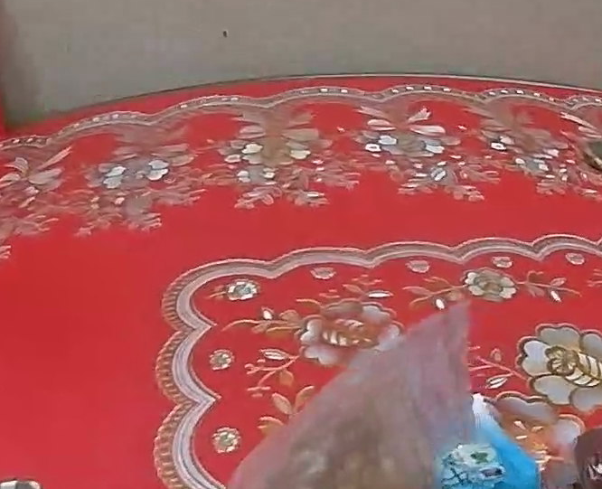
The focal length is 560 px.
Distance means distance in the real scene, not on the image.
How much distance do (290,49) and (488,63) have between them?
21.5 centimetres

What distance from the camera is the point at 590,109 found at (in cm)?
53.0

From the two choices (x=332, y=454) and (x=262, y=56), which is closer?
(x=332, y=454)

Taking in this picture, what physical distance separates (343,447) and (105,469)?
0.142 meters

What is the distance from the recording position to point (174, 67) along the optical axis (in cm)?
55.3

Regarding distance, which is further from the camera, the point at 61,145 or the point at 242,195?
the point at 61,145

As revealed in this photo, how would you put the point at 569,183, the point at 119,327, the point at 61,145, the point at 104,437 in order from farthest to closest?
1. the point at 61,145
2. the point at 569,183
3. the point at 119,327
4. the point at 104,437

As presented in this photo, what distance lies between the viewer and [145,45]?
53.5 centimetres

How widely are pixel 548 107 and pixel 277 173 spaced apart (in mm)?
314

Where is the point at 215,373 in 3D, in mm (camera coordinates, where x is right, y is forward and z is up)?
(-37, 234, -55)

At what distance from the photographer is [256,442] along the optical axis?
8.02 inches

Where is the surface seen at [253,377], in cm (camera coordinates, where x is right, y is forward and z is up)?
(-2.0, 23.1, -5.6)

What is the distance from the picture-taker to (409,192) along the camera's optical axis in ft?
1.183

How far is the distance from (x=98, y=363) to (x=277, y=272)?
103 mm

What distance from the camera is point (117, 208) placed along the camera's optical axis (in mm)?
359

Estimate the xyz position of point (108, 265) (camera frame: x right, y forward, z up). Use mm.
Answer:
(-110, 306, -8)

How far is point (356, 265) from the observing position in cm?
29.5

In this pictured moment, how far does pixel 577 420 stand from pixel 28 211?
371 mm

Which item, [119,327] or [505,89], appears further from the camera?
[505,89]

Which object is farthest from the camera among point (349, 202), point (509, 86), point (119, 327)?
point (509, 86)

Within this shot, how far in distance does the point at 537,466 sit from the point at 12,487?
0.180 m

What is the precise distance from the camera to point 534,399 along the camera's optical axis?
218mm

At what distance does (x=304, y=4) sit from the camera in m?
0.533
